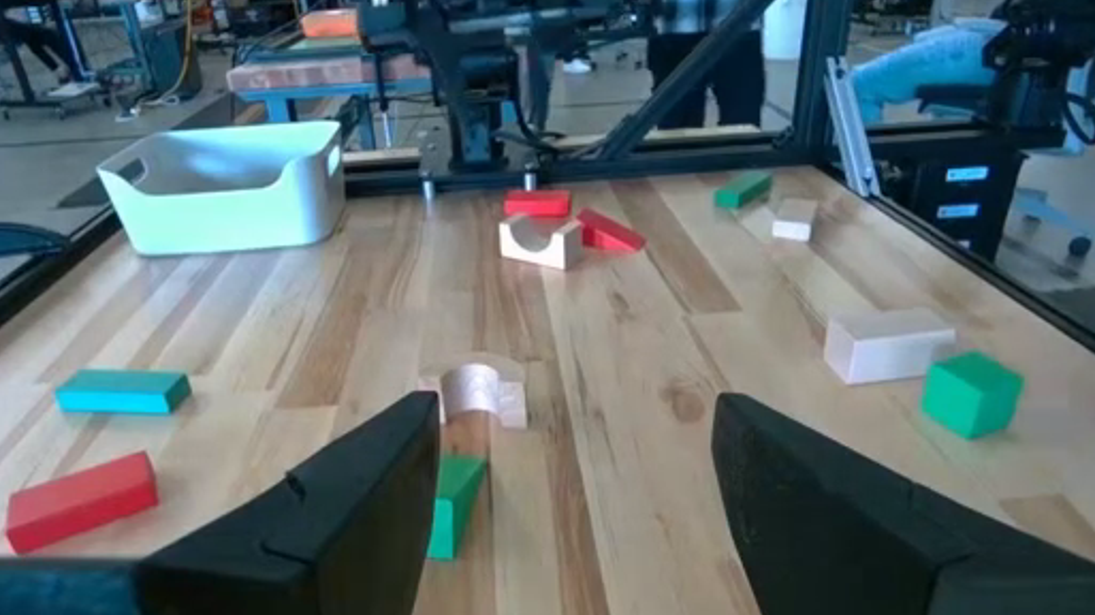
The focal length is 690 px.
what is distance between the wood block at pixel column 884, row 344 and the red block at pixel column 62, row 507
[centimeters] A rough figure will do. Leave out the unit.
43
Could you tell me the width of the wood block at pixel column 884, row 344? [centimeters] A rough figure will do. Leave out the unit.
4
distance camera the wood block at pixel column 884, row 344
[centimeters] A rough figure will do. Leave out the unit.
39
